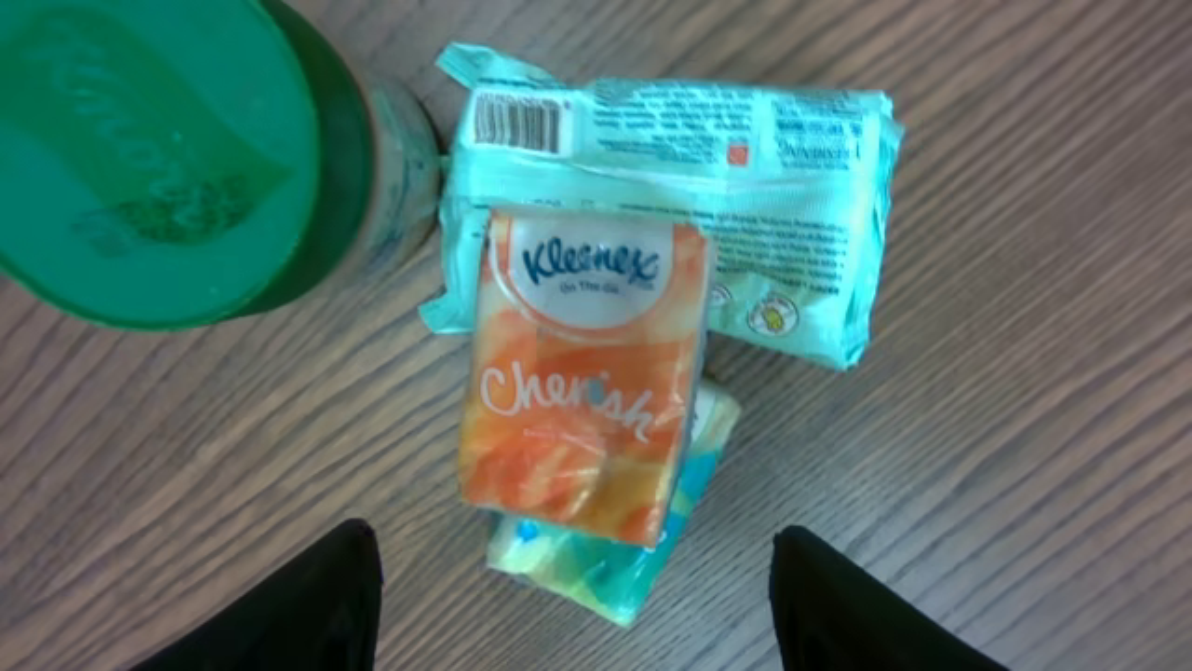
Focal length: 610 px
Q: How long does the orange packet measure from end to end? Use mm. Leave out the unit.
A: 75
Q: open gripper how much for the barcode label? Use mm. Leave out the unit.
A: 13
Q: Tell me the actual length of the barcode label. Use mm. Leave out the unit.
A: 26
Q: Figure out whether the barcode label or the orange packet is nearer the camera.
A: orange packet
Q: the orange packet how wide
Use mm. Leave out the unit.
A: 52
